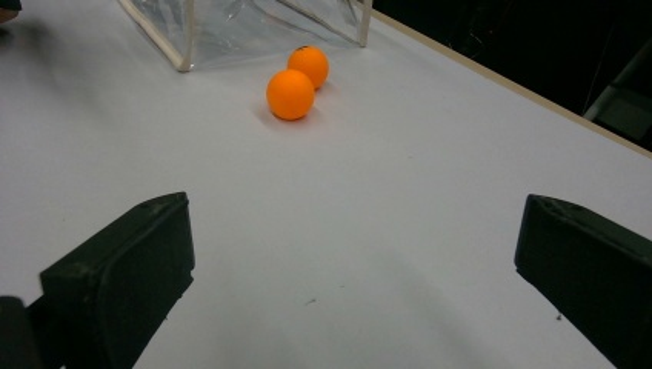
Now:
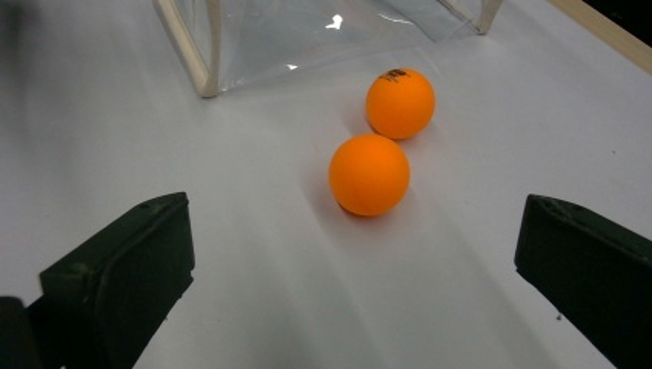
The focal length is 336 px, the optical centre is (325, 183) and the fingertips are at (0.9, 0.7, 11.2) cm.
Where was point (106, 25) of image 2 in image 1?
[103, 37]
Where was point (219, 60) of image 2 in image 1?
[191, 45]
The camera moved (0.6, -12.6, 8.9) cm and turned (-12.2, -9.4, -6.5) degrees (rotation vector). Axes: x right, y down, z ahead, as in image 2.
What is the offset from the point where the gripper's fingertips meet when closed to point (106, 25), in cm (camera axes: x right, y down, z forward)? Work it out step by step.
Match in image 1: (103, 37)
Lens distortion: small
With the camera's turn undone = (103, 37) rotated by (12.2, 9.4, 6.5) degrees = (175, -63)
Parallax in y = -63 - 25 = -88 px
Pixels from centre = -63 - 183 = -246 px
Depth = (focal length * move down - pixels from centre * move ahead) / parallax = (336 * (-12.6) - (-246) * 8.9) / (-88) = (-4233.6 - (-2189.4)) / (-88) = -2044.2 / (-88) = 23.2 cm
Right of the camera ~ -15.3 cm
Down from the camera ~ -11.1 cm
Offset = (right, down, depth) - fingertips = (-15.3, -11.1, 23.2) - (0.9, 0.7, 11.2) = (-16.2, -11.8, 12.0) cm
Between the fingers? no
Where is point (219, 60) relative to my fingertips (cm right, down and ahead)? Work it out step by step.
Match in image 1: (191, 45)
Lens distortion: small
With the camera's turn undone = (191, 45) rotated by (12.2, 9.4, 6.5) degrees = (261, -51)
Parallax in y = -51 - 60 = -111 px
Pixels from centre = -51 - 183 = -234 px
Depth = (focal length * move down - pixels from centre * move ahead) / parallax = (336 * (-12.6) - (-234) * 8.9) / (-111) = (-4233.6 - (-2082.6)) / (-111) = -2151 / (-111) = 19.4 cm
Right of the camera = (x - centre x) * depth / focal length = (219 - 325) * 19.4 / 336 = -6.1 cm
Down from the camera = (y - centre y) * depth / focal length = (60 - 183) * 19.4 / 336 = -7.1 cm
Offset = (right, down, depth) - fingertips = (-6.1, -7.1, 19.4) - (0.9, 0.7, 11.2) = (-7.0, -7.8, 8.2) cm
Between the fingers? no
